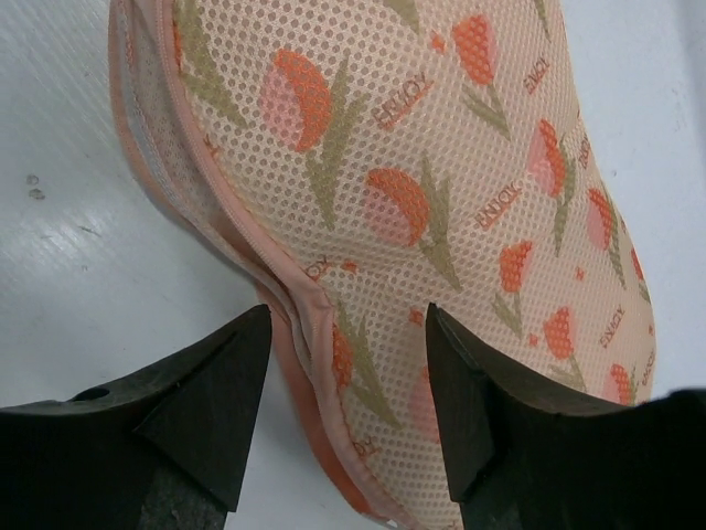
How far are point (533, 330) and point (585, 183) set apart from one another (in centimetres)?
6.7

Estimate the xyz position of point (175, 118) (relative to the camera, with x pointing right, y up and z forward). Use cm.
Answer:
(-5.4, 4.2, 12.6)

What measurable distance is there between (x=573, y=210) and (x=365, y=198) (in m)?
0.10

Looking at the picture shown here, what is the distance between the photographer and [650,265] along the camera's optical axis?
27.3 cm

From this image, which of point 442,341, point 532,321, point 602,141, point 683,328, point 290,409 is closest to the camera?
point 442,341

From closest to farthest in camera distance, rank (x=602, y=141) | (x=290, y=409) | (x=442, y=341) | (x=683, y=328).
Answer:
(x=442, y=341) < (x=290, y=409) < (x=602, y=141) < (x=683, y=328)

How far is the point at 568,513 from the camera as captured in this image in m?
0.05

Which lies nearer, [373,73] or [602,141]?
[373,73]

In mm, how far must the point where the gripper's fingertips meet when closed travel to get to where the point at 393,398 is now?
33

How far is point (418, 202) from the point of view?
145 mm

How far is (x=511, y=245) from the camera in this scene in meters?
0.16

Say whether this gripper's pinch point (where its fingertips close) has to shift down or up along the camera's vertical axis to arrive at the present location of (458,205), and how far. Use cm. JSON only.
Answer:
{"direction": "up", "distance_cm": 3.8}

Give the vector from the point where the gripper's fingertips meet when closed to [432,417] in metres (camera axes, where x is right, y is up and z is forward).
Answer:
(0.031, -0.039, 0.010)

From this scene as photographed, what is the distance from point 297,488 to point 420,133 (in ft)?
0.56

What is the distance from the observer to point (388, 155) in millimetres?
139

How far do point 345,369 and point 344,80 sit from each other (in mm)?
92

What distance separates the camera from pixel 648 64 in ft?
0.81

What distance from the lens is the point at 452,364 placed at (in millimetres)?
102

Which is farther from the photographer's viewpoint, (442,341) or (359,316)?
(359,316)

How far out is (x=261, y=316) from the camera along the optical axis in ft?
0.45

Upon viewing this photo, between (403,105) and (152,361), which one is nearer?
(403,105)

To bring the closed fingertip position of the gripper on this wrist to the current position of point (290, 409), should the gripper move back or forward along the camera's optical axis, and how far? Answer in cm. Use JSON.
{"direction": "forward", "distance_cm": 5.1}

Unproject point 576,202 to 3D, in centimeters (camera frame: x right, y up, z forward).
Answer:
(9.0, 2.5, 18.1)

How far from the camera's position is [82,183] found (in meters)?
0.16

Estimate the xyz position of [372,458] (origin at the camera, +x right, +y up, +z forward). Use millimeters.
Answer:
(4, -68, 151)

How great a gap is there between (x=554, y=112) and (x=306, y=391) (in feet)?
0.50
